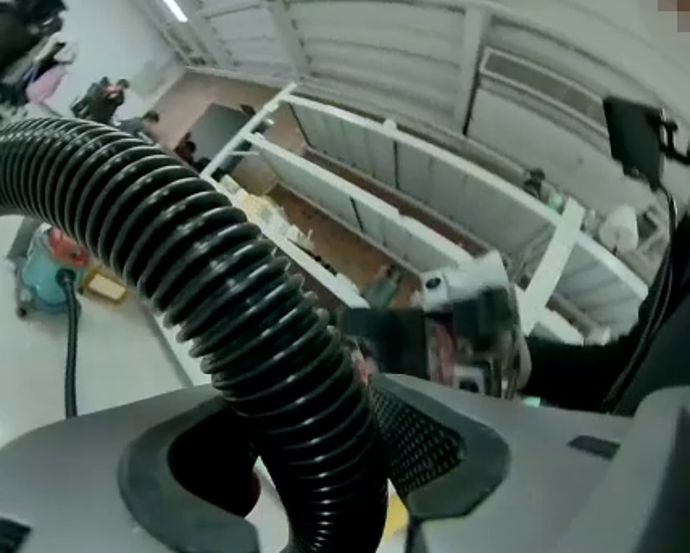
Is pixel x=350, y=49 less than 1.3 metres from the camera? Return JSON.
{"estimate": false}

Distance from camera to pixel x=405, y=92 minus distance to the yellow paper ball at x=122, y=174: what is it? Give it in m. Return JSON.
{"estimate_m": null}

